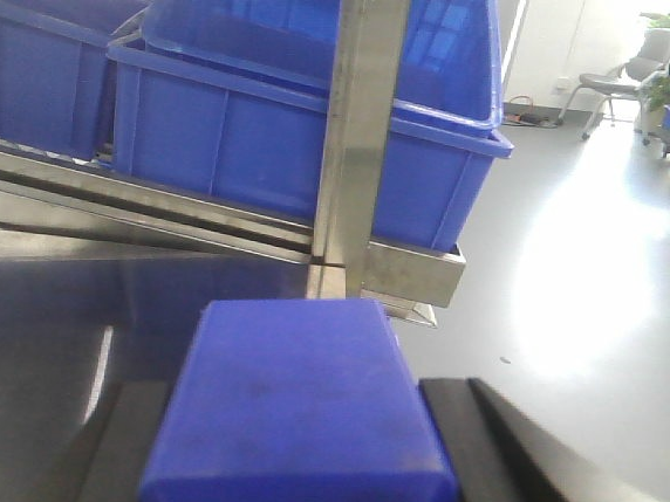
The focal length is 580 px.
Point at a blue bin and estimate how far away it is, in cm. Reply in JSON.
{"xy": [299, 449], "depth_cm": 8.0}
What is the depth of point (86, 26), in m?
0.767
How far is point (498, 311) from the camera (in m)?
2.052
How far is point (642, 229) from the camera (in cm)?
279.7
